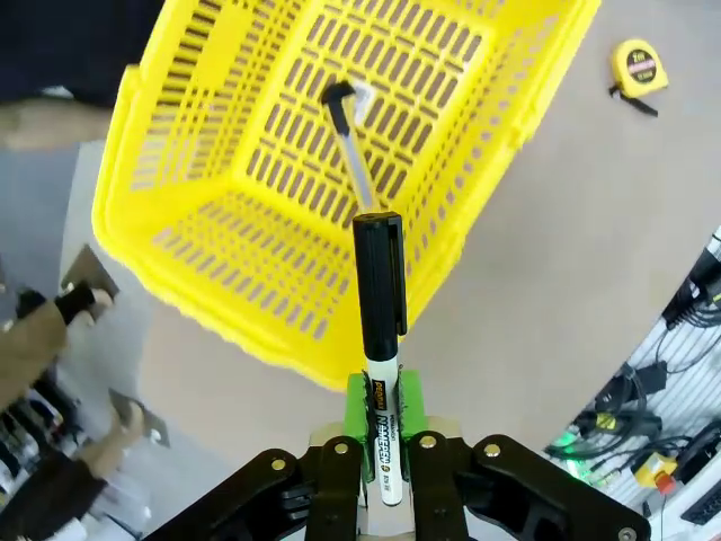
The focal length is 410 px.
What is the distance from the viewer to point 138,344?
1748mm

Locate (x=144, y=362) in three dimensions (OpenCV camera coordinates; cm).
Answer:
(-34.5, 14.3, 58.7)

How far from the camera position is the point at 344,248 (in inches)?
17.20

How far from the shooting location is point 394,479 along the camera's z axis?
0.481ft

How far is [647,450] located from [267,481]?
85.2 centimetres

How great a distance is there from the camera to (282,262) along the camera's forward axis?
369 mm

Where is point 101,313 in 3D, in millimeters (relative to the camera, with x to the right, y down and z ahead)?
(-1256, 197, 1722)

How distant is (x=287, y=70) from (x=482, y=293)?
1.071 ft

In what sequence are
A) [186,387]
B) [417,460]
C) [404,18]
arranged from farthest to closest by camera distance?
[186,387]
[404,18]
[417,460]

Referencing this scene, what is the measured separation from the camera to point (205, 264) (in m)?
0.32

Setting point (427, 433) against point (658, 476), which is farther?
point (658, 476)

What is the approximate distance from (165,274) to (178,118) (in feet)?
0.43

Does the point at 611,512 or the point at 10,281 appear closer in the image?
the point at 611,512

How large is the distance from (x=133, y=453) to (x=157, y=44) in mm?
2595

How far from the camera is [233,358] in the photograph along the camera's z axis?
547 millimetres

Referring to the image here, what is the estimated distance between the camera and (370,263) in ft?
0.41

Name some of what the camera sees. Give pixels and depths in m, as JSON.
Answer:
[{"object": "marker", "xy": [380, 327], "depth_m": 0.130}, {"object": "knife", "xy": [350, 147], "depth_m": 0.399}]

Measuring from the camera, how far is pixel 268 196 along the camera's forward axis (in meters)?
0.44
